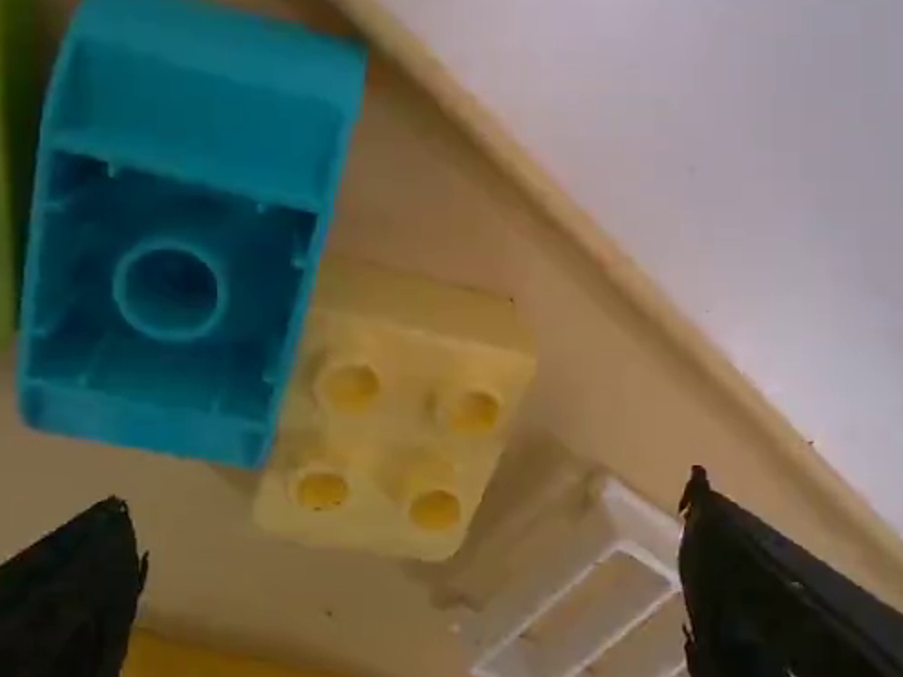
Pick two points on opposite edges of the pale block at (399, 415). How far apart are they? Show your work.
Physical span: about 4.2 cm
Opposite edges: (360, 549), (439, 282)
Span in pixels = sqrt((439 - 360)^2 + (549 - 282)^2) = 278 px
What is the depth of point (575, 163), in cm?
10.7
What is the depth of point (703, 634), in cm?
8.9
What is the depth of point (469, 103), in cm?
10.1
